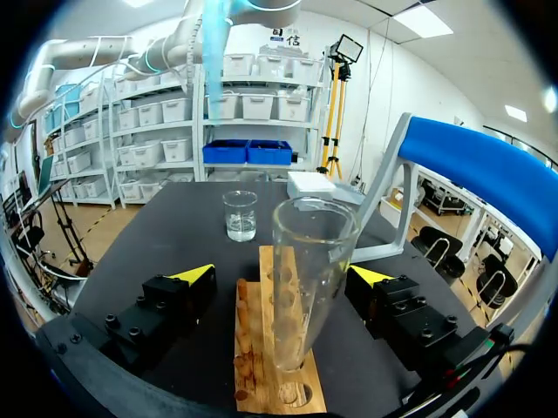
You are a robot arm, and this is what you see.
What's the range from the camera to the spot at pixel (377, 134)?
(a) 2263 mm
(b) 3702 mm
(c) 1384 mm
a
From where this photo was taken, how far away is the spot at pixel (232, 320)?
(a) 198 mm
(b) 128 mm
a
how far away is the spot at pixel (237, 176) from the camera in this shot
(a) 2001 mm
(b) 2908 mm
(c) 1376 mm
a
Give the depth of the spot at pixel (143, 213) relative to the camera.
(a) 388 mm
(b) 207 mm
a
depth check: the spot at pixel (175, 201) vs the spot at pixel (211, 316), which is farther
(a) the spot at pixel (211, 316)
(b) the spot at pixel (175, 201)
b
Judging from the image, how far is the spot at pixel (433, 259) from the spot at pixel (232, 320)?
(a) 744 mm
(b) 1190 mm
b
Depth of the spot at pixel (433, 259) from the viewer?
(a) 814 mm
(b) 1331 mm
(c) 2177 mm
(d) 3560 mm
a
